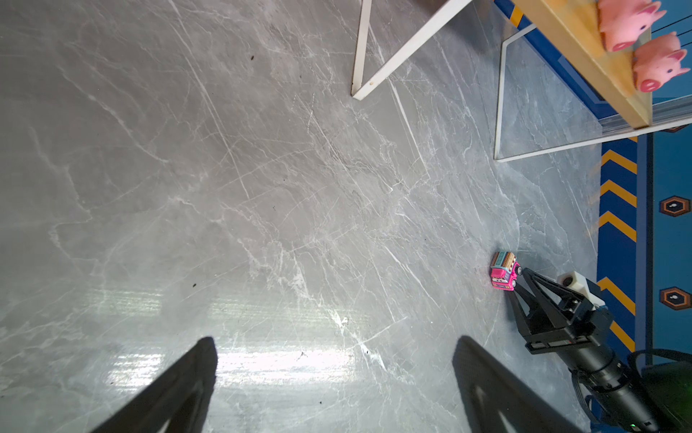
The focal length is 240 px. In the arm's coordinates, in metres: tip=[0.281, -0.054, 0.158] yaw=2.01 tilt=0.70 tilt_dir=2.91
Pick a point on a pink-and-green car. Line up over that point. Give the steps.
Pink-and-green car: pixel (505, 269)
Where the gripper would land: (260, 281)
Gap right in the image ≈ 0.370 m
Gap up in the image ≈ -0.016 m, ignoring height (the point only appears above the landing spot because of the viewpoint)
Image right, in the arm's axes = (cos(yaw), sin(yaw)) = (cos(2.01), sin(2.01)) = (-0.425, 0.905)
Image up, in the arm's axes = (-sin(yaw), cos(yaw)) = (-0.905, -0.425)
Move = gap right × image right + gap up × image up = 0.370 × (-0.425, 0.905) + (-0.016) × (-0.905, -0.425) = (-0.143, 0.342) m
New position = tip + move = (0.281, -0.054) + (-0.143, 0.342) = (0.138, 0.288) m
Length of the move = √((-0.143)² + 0.342²) = 0.371 m
Lined up before the move (within 0.02 m)? 0.371 ≥ 0.02, so no
